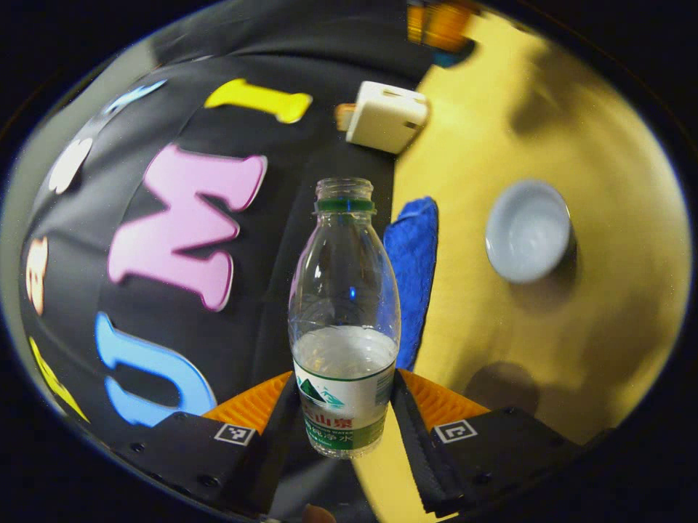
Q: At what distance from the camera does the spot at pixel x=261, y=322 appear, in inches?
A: Roughly 17.5 in from the viewpoint.
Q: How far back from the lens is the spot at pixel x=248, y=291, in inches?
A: It's 17.5 in away.
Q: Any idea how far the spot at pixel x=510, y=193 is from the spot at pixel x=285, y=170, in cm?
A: approx 50.7 cm
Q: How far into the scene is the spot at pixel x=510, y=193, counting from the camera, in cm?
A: I'd say 13.8 cm.
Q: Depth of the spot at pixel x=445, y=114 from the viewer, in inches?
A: It's about 15.2 in away.
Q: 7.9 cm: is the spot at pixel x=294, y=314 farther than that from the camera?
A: Yes.
